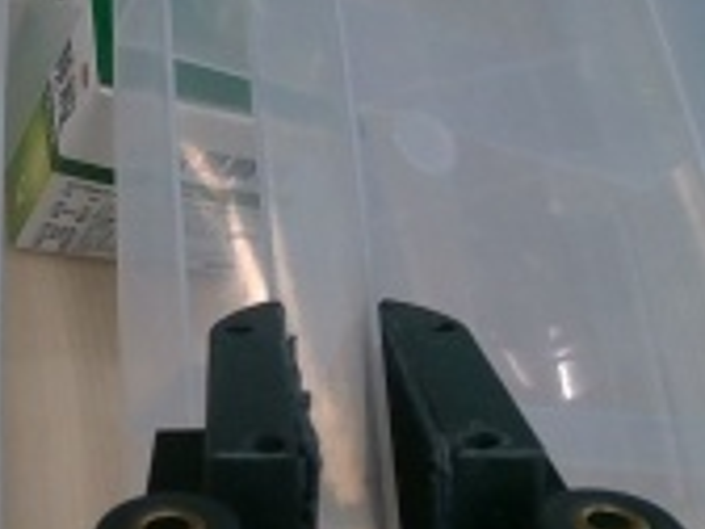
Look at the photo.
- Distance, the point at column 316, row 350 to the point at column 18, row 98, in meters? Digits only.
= 0.183
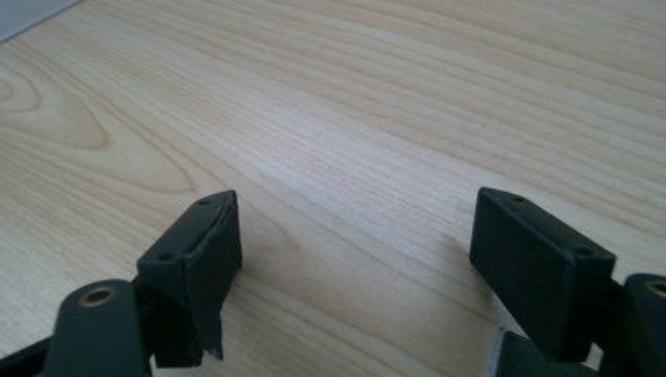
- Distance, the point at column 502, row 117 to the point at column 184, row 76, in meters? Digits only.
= 0.126
